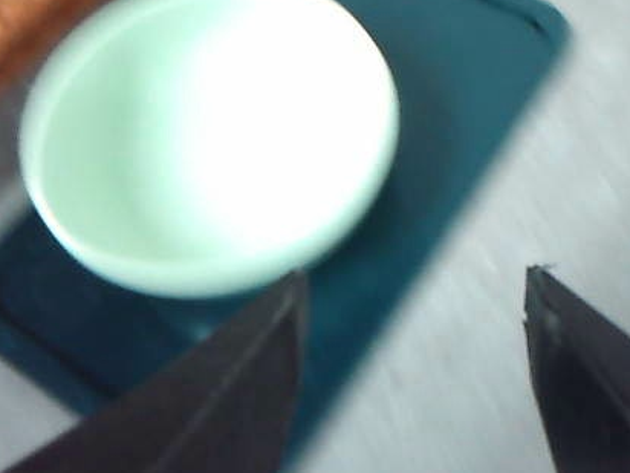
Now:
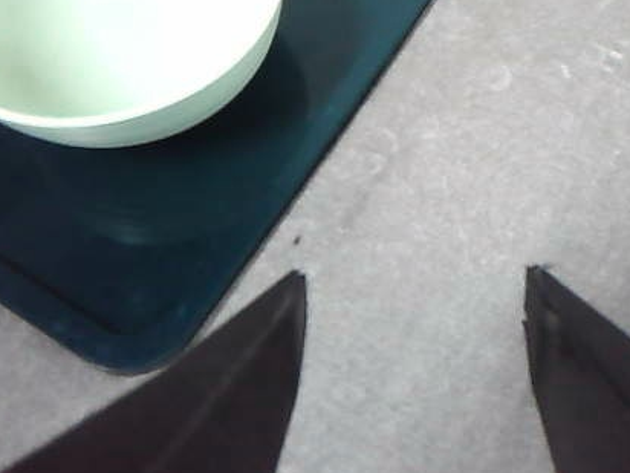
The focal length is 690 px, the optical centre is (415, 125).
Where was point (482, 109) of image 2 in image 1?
[585, 238]
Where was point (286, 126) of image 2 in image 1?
[385, 253]
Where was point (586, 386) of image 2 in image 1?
on the gripper
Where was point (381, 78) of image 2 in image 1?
[480, 201]
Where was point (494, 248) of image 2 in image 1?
hidden
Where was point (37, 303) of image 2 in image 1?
hidden
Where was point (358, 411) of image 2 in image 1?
out of view
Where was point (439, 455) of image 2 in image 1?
out of view
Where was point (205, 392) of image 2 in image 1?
on the gripper
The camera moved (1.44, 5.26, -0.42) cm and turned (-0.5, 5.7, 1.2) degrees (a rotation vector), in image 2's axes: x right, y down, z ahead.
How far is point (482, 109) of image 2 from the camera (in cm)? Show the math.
Match in image 1: (585, 238)
Lens distortion: small
Corrected for the turn = (585, 238) rotated by (0.5, -5.7, -1.2) degrees = (516, 227)
Disparity in y = 227 − 109 = 118 px
Pixels from centre = 227 − 125 = 102 px
Depth = (focal length × move down − pixels from centre × move ahead) / disparity = (690 × 5.26 − 102 × (-0.42)) / 118 = (3629.4 − (-42.84)) / 118 = 3672.24 / 118 = 31.1 cm
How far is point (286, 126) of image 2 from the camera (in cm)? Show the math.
Match in image 1: (385, 253)
Lens distortion: small
Corrected for the turn = (385, 253) rotated by (0.5, -5.7, -1.2) degrees = (318, 249)
Disparity in y = 249 − 126 = 123 px
Pixels from centre = 249 − 125 = 124 px
Depth = (focal length × move down − pixels from centre × move ahead) / disparity = (690 × 5.26 − 124 × (-0.42)) / 123 = (3629.4 − (-52.08)) / 123 = 3681.48 / 123 = 29.9 cm
